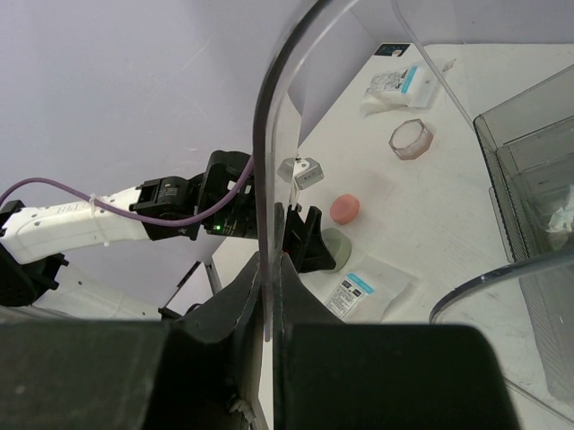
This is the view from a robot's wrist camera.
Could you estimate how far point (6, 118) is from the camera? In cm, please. 67.5 cm
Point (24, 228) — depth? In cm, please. 43.8 cm
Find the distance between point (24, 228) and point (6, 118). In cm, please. 38.2 cm
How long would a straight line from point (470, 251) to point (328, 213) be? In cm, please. 28.8 cm
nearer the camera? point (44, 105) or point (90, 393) Point (90, 393)
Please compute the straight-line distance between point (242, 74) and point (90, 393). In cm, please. 85.3 cm
